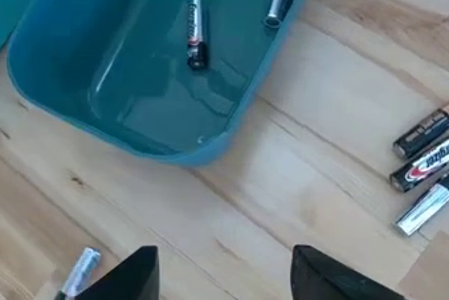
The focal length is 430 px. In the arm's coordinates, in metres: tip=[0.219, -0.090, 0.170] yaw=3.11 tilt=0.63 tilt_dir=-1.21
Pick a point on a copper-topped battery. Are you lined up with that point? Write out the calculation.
Copper-topped battery: pixel (443, 118)
Spot straight below the gripper: (271, 282)
Gap right in the image ~ 0.106 m
Gap up in the image ~ 0.096 m
Image right, in the arm's axes = (cos(yaw), sin(yaw)) = (cos(3.11), sin(3.11)) = (-1.000, 0.032)
Image up, in the arm's axes = (-sin(yaw), cos(yaw)) = (-0.032, -1.000)
Move = gap right * image right + gap up * image up = 0.106 * (-1.000, 0.032) + 0.096 * (-0.032, -1.000) = (-0.109, -0.093) m
New position = tip + move = (0.219, -0.090) + (-0.109, -0.093) = (0.110, -0.183) m
Distance to move = sqrt((-0.109)**2 + (-0.093)**2) = 0.143 m
Lined up (within 0.02 m)? 0.143 >= 0.02, so no
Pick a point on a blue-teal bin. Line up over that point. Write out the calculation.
Blue-teal bin: pixel (98, 51)
Spot straight below the gripper: (271, 282)
Gap right in the image ~ -0.120 m
Gap up in the image ~ 0.170 m
Image right, in the arm's axes = (cos(yaw), sin(yaw)) = (cos(3.11), sin(3.11)) = (-1.000, 0.032)
Image up, in the arm's axes = (-sin(yaw), cos(yaw)) = (-0.032, -1.000)
Move = gap right * image right + gap up * image up = -0.120 * (-1.000, 0.032) + 0.170 * (-0.032, -1.000) = (0.115, -0.174) m
New position = tip + move = (0.219, -0.090) + (0.115, -0.174) = (0.334, -0.264) m
Distance to move = sqrt(0.115**2 + (-0.174)**2) = 0.209 m
Lined up to begin with (within 0.02 m)? 0.209 >= 0.02, so no
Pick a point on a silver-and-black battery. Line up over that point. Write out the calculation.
Silver-and-black battery: pixel (198, 48)
Spot straight below the gripper: (271, 282)
Gap right in the image ~ -0.043 m
Gap up in the image ~ 0.160 m
Image right, in the arm's axes = (cos(yaw), sin(yaw)) = (cos(3.11), sin(3.11)) = (-1.000, 0.032)
Image up, in the arm's axes = (-sin(yaw), cos(yaw)) = (-0.032, -1.000)
Move = gap right * image right + gap up * image up = -0.043 * (-1.000, 0.032) + 0.160 * (-0.032, -1.000) = (0.038, -0.161) m
New position = tip + move = (0.219, -0.090) + (0.038, -0.161) = (0.257, -0.251) m
Distance to move = sqrt(0.038**2 + (-0.161)**2) = 0.165 m
Lined up to begin with (within 0.02 m)? 0.165 >= 0.02, so no
